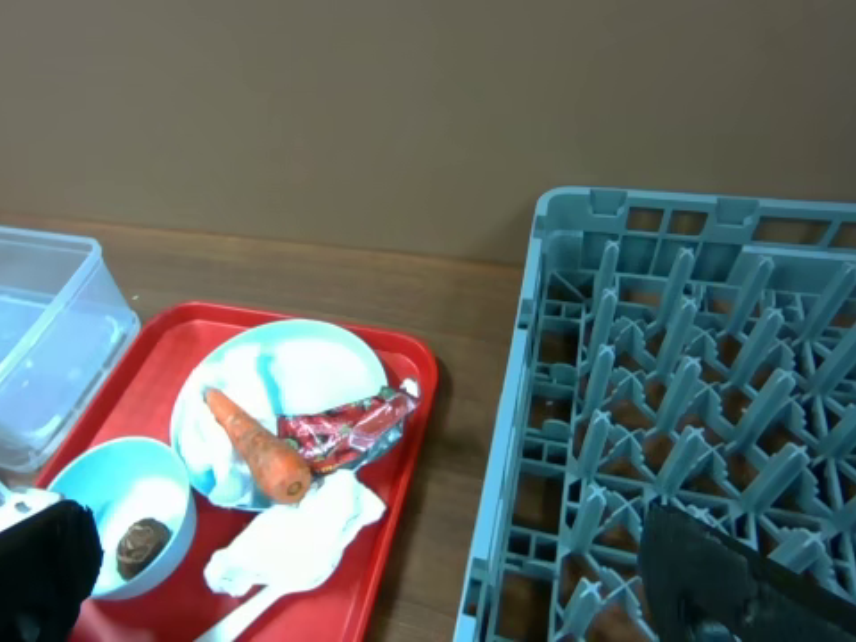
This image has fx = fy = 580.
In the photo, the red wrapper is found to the left of the gripper.
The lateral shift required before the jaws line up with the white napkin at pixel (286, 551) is 2.1 inches left.
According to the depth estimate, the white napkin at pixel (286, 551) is 15.3 inches from the camera.
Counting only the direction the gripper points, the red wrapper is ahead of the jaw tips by 11.3 inches.
